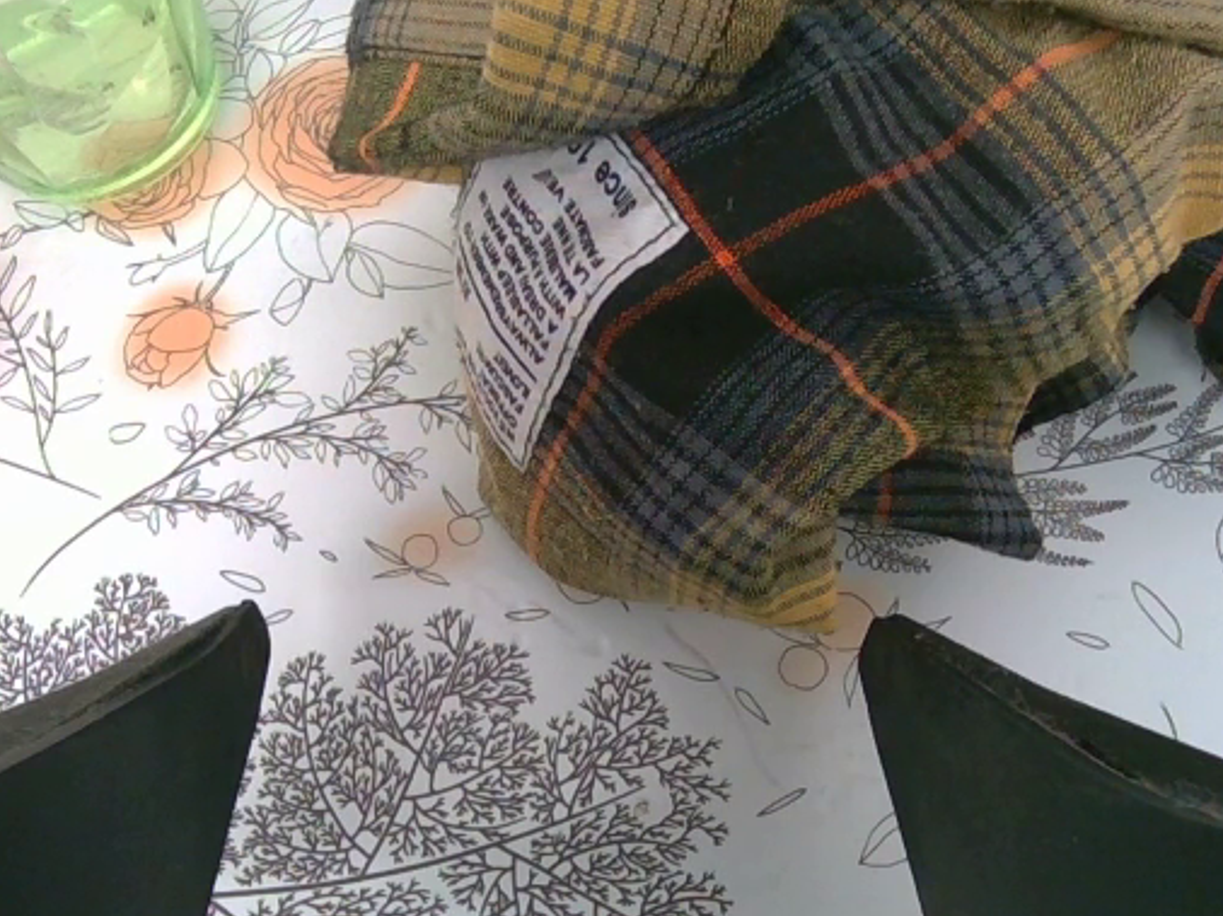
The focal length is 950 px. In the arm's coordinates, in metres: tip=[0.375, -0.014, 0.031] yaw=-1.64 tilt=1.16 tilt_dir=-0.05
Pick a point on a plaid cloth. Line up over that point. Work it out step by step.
Plaid cloth: pixel (936, 192)
Spot straight below the gripper: (569, 655)
Gap right in the image ≈ 0.049 m
Gap up in the image ≈ 0.047 m
Image right, in the arm's axes = (cos(yaw), sin(yaw)) = (cos(-1.64), sin(-1.64)) = (-0.069, -0.998)
Image up, in the arm's axes = (-sin(yaw), cos(yaw)) = (0.998, -0.069)
Move = gap right · image right + gap up · image up = 0.049 · (-0.069, -0.998) + 0.047 · (0.998, -0.069) = (0.044, -0.052) m
New position = tip + move = (0.375, -0.014) + (0.044, -0.052) = (0.419, -0.066) m
Distance to move = √(0.044² + (-0.052)²) = 0.068 m
Lined up before the move (within 0.02 m)? 0.068 ≥ 0.02, so no
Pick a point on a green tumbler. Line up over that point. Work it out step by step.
Green tumbler: pixel (54, 56)
Spot straight below the gripper: (569, 655)
Gap right in the image ≈ -0.083 m
Gap up in the image ≈ 0.090 m
Image right, in the arm's axes = (cos(yaw), sin(yaw)) = (cos(-1.64), sin(-1.64)) = (-0.069, -0.998)
Image up, in the arm's axes = (-sin(yaw), cos(yaw)) = (0.998, -0.069)
Move = gap right · image right + gap up · image up = -0.083 · (-0.069, -0.998) + 0.090 · (0.998, -0.069) = (0.096, 0.077) m
New position = tip + move = (0.375, -0.014) + (0.096, 0.077) = (0.471, 0.063) m
Distance to move = √(0.096² + 0.077²) = 0.123 m
Lined up before the move (within 0.02 m)? 0.123 ≥ 0.02, so no
